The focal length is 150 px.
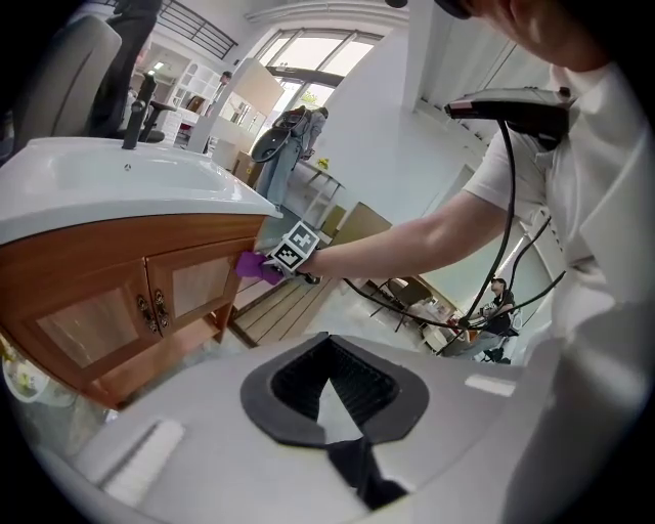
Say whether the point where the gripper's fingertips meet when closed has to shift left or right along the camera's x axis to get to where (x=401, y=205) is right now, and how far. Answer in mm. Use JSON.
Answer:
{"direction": "right", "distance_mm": 1161}

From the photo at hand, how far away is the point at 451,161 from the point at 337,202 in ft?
6.767

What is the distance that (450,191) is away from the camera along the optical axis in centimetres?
199.5

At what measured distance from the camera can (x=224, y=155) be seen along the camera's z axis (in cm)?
237.4

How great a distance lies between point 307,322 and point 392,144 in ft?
9.078

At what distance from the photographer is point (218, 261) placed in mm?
356

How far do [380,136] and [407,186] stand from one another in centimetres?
94.4

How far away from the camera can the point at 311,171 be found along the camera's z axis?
232.9 cm

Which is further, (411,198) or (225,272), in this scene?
(411,198)

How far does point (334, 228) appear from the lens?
2632 mm

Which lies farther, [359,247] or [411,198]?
[411,198]

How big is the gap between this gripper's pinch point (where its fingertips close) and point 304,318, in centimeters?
113.6

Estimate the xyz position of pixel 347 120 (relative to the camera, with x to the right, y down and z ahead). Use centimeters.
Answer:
(32.0, -236.3, 207.3)

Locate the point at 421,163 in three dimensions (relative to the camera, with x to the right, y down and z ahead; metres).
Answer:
(1.470, -1.538, 2.003)

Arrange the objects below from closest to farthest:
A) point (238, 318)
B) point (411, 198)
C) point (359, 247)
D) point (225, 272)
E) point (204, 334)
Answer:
point (359, 247), point (225, 272), point (204, 334), point (238, 318), point (411, 198)

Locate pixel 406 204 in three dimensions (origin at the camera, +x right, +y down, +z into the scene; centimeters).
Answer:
(124.9, -89.1, 223.5)

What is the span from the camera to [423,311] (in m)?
2.395

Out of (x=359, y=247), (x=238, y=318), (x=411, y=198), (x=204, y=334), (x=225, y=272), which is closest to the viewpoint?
(x=359, y=247)

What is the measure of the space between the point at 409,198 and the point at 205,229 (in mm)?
2641

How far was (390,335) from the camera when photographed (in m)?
1.807

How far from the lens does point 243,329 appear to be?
2.590ft

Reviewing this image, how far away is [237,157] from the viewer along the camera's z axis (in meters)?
2.033

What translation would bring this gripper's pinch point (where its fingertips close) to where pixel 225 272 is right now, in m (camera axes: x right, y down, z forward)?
(-0.317, -0.015, 0.304)

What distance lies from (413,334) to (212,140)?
190.19 inches

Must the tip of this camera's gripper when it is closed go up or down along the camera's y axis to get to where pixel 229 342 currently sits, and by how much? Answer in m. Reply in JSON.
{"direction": "down", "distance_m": 0.440}

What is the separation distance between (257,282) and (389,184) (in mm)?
2338
